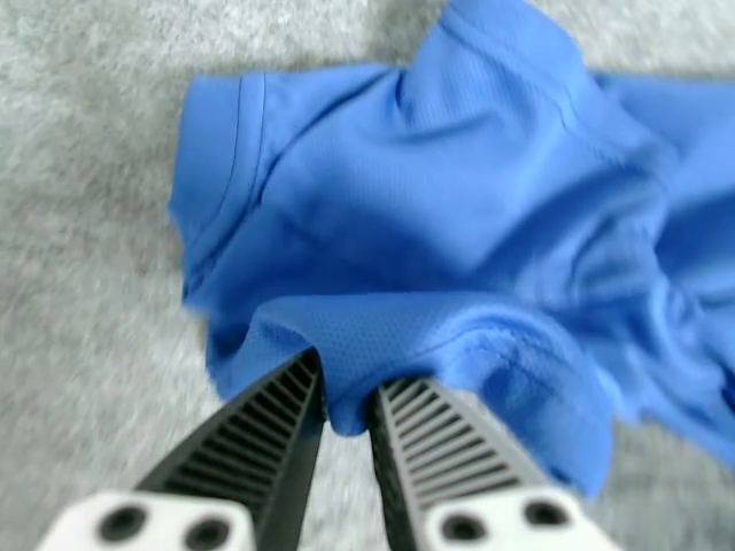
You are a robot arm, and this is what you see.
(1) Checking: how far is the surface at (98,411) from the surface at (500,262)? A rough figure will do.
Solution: Straight line: 15 centimeters.
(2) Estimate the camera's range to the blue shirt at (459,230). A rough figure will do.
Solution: About 17 centimeters.
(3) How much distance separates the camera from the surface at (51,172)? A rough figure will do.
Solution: Somewhere near 20 centimeters.
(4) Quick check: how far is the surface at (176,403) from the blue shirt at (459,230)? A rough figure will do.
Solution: Looks like 12 centimeters.
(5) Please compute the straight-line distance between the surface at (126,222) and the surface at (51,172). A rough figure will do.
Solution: That's roughly 4 centimeters.
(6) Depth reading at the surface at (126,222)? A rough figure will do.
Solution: Approximately 19 centimeters.
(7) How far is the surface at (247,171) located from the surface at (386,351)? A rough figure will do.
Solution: Just about 9 centimeters.
